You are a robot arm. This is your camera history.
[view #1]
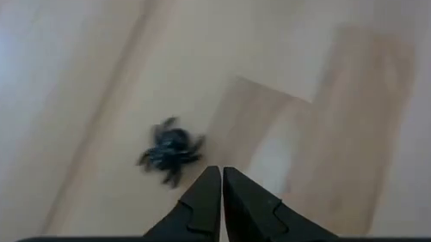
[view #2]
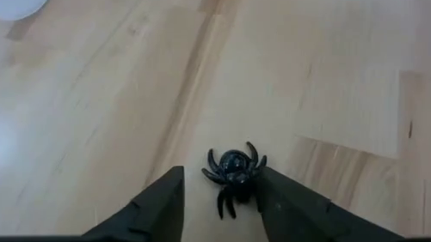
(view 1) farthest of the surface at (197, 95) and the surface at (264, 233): the surface at (197, 95)
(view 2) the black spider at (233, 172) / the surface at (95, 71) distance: 9.2 centimetres
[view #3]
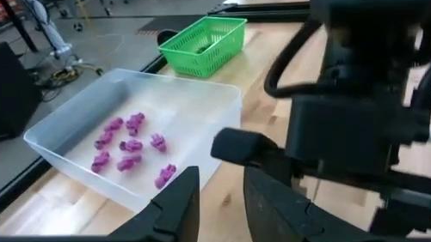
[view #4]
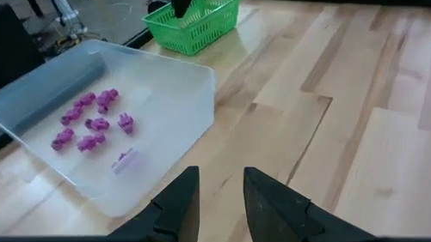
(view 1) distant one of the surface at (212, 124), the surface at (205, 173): the surface at (212, 124)
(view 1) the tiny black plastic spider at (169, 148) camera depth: 13.7 centimetres
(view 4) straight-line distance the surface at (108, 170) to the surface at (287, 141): 20.2 centimetres
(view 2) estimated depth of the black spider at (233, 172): 11.7 centimetres
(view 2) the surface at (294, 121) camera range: 13.0 centimetres
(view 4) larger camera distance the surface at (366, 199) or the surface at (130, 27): the surface at (130, 27)
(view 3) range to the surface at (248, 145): 21.0 centimetres
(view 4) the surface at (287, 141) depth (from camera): 30.6 centimetres
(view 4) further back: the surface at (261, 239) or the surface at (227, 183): the surface at (227, 183)
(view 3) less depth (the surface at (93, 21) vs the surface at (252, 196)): the surface at (252, 196)
